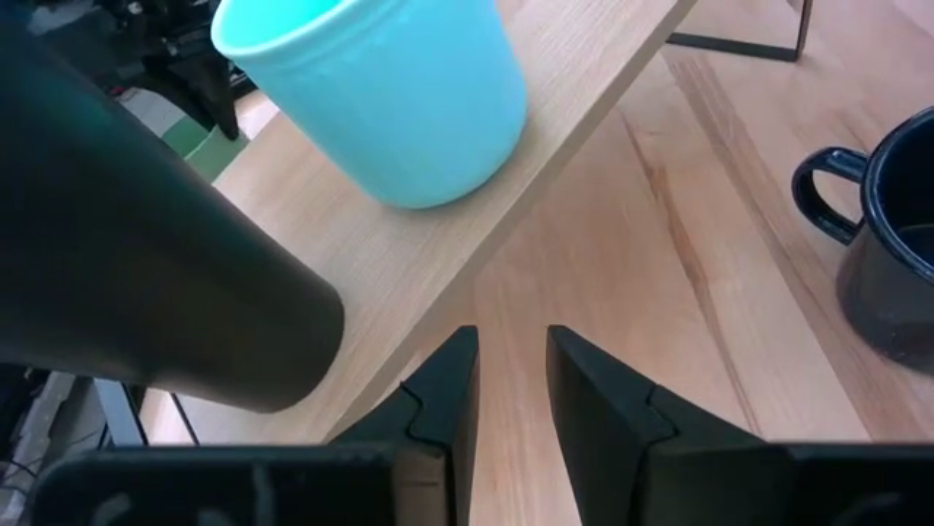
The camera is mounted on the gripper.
Between the black cup at (886, 271) and the cyan mug at (390, 73), which would min() with key set to pixel x return, the black cup at (886, 271) or the cyan mug at (390, 73)? -> the cyan mug
In a left-right flipped copy of this picture, which side would the cyan mug at (390, 73) be on relative to the black cup at (886, 271), right or left? -> right
If the two objects were actually the same size, which would look bigger in the image, the thin dark bracket at (753, 50) or the black cup at (886, 271)? -> the black cup
Picture a shutter sliding down over the image from the top. Which gets covered first: the thin dark bracket at (753, 50) or the black cup at (886, 271)? -> the thin dark bracket
If the thin dark bracket at (753, 50) were pushed a little toward the left edge of the frame, would it get farther from the centre? -> no
